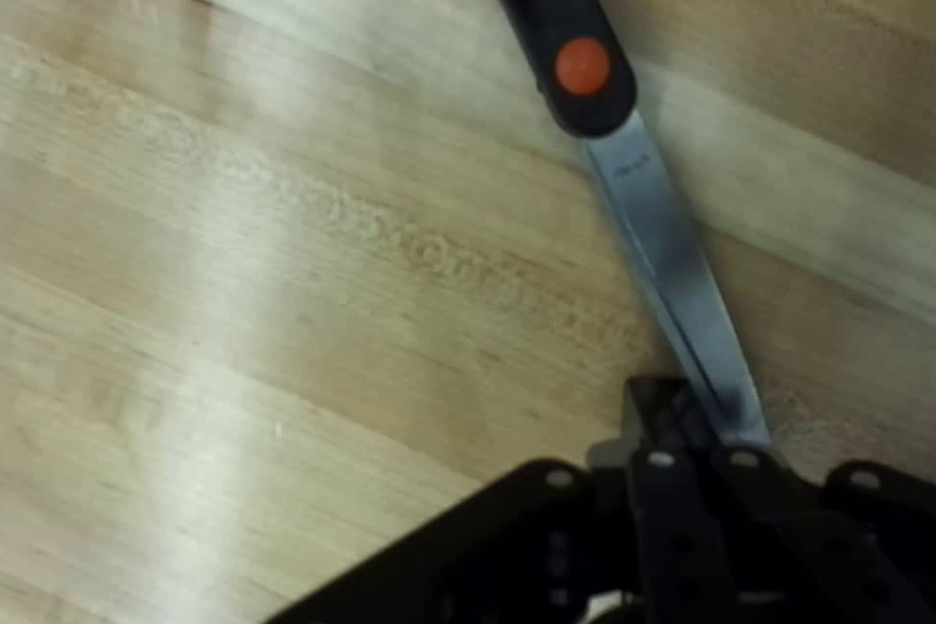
**I'm about to grab the orange pivot cap near 583,61. How wide is it?**
0.4 in.

